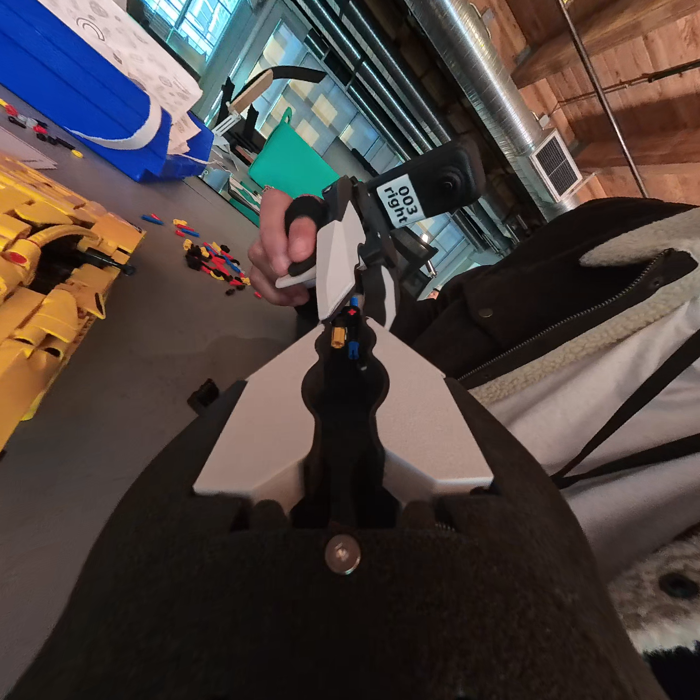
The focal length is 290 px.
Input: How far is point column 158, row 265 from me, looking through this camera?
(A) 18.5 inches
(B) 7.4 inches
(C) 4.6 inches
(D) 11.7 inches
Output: (D) 11.7 inches
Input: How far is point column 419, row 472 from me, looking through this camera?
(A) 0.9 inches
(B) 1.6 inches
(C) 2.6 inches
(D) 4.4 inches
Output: (C) 2.6 inches
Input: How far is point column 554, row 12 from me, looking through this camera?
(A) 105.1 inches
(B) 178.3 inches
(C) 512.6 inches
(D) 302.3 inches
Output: (A) 105.1 inches
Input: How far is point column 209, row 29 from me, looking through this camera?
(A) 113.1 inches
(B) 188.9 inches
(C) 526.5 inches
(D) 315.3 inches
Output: (B) 188.9 inches
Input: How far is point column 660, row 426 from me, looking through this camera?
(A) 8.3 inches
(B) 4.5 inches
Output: (A) 8.3 inches
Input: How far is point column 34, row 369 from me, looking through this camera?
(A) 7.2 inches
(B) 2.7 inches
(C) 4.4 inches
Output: (C) 4.4 inches
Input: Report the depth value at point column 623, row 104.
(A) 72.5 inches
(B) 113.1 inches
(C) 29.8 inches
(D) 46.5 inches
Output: (B) 113.1 inches
